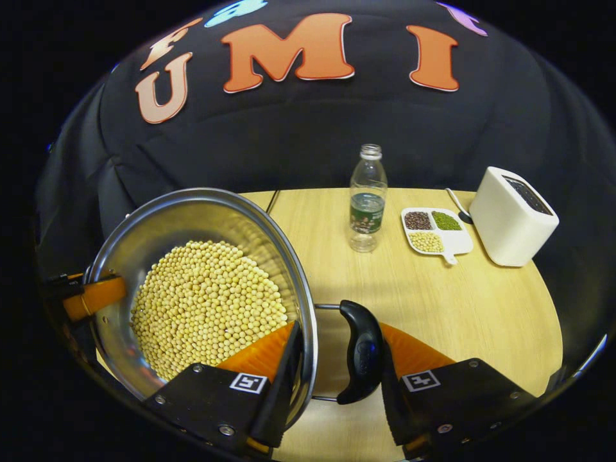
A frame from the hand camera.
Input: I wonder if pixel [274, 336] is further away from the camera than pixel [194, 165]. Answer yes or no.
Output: No
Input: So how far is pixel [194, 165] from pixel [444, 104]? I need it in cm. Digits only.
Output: 67.4
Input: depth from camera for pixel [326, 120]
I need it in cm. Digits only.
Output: 41.1
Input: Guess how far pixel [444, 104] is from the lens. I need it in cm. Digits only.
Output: 31.7
